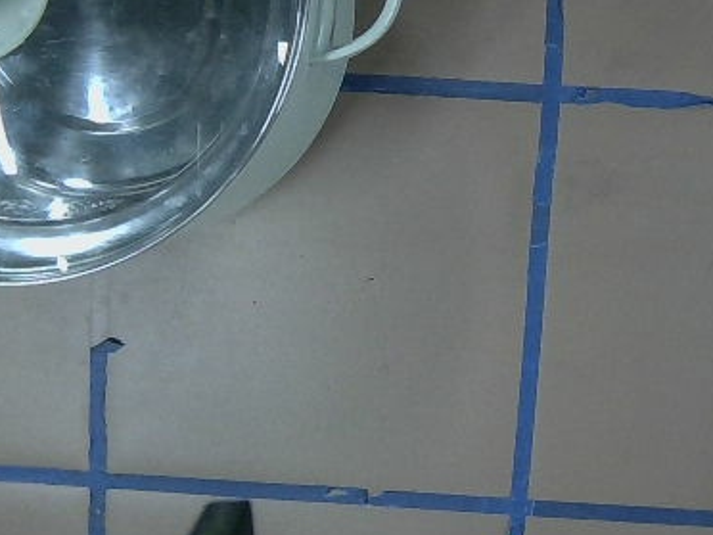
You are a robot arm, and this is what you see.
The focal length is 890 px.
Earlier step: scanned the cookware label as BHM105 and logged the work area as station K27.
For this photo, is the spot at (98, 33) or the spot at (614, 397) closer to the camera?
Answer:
The spot at (98, 33) is closer to the camera.
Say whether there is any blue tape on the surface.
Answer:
Yes, there is.
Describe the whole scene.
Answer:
A pale pot with a transparent lid sits at the upper left, partly out of frame. The brownish surface beneath it is marked with strips of blue tape that form a grid. A dark, blurry tip pokes in at the bottom edge.
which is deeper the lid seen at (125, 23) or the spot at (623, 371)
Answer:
The spot at (623, 371) is the more distant one.
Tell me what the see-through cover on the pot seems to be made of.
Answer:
It seems to be made of clear glass.
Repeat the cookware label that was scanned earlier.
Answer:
The scanned cookware label was BHM105.
